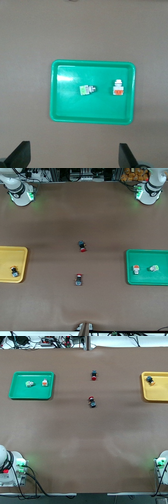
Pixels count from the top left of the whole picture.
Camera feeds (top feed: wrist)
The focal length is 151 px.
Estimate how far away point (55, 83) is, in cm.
63.2
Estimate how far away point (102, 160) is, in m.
0.642
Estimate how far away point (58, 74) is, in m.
0.633
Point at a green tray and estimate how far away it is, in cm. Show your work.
Location: (92, 116)
Edge pixels: (50, 90), (134, 93)
Apparent span = √((134 − 50)² + (93 − 90)²) = 84 px
Actual span ≈ 34.0 cm
Distance = focal length × actual span / apparent span = 151 × 34.0 / 84 = 61.1 cm
